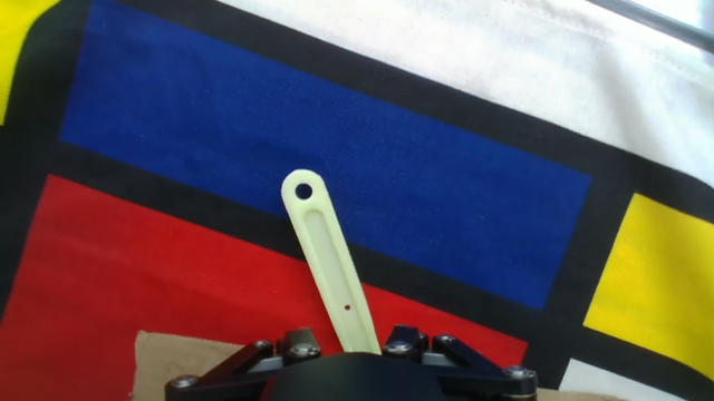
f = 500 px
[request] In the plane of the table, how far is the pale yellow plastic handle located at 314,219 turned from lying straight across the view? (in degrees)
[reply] 69 deg.
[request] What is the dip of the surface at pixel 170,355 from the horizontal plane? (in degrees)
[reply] 3 deg.
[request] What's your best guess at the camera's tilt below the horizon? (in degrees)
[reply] 86 deg.
